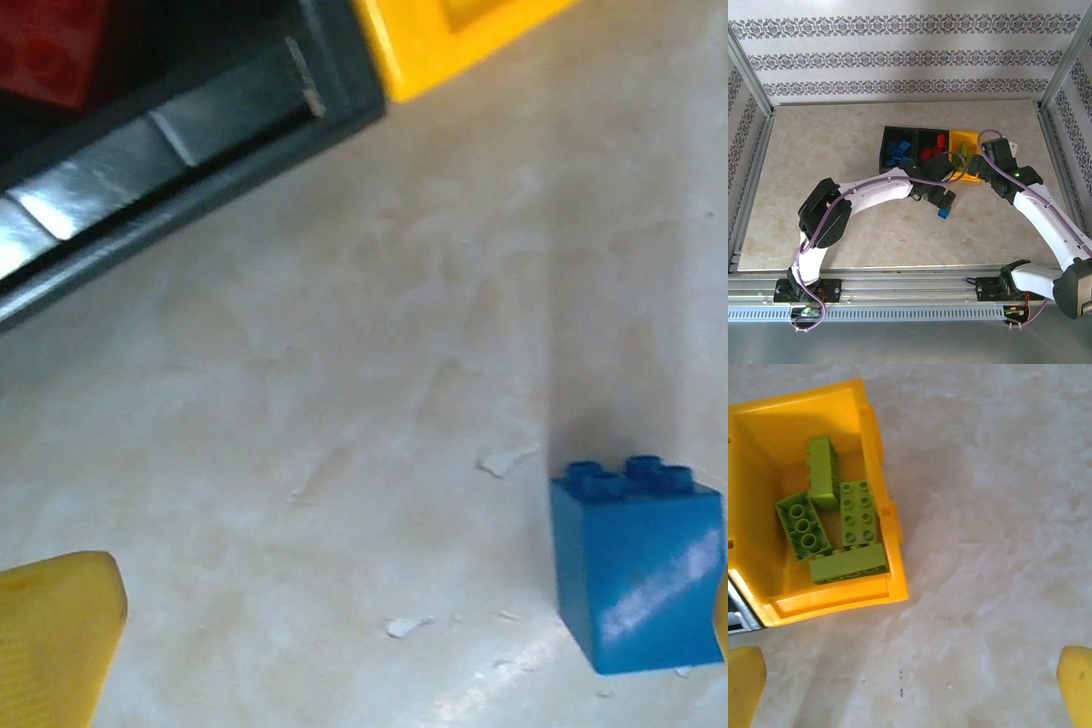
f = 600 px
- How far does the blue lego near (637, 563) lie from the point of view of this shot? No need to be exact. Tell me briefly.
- 13 centimetres or so.
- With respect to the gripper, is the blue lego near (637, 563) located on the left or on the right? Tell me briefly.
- Right, I think.
